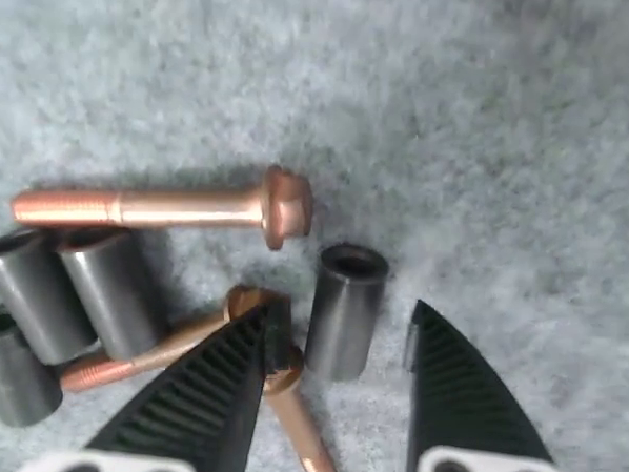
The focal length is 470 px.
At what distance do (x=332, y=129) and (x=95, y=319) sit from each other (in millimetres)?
78

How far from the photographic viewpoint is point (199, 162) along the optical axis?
0.120 m

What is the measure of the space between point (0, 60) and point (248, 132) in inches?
2.30

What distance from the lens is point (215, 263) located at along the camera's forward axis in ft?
0.440

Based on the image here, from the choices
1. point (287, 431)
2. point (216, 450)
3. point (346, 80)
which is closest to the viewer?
point (216, 450)

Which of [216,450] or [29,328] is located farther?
[29,328]

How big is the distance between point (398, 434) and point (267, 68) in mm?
128

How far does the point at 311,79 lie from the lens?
110 mm

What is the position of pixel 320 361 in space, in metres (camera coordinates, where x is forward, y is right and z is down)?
(0.130, 0.002, 0.034)

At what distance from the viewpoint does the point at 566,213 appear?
0.123m

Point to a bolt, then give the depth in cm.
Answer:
[159, 206], 11.5 cm

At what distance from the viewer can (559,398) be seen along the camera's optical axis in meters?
0.154

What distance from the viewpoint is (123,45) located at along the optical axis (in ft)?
0.355

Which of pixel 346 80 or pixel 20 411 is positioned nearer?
pixel 346 80

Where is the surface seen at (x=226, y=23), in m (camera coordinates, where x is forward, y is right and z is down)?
(0.105, -0.019, -0.047)

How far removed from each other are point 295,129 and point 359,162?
0.059 feet

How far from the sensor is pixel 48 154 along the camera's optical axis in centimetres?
12.1

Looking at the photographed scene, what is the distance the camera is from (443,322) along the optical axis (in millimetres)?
119
